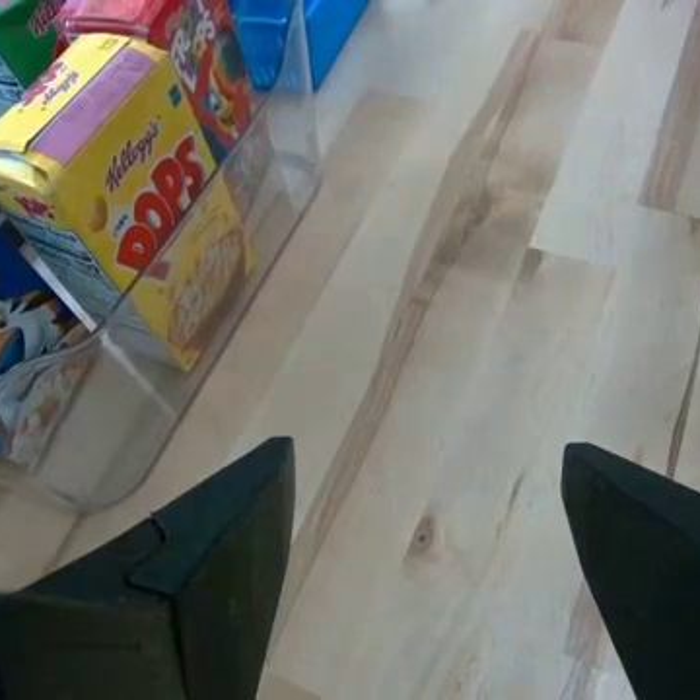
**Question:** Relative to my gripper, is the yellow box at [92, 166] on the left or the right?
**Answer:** Left!

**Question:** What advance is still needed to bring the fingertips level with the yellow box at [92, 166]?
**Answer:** The yellow box at [92, 166]: 4.8 in.

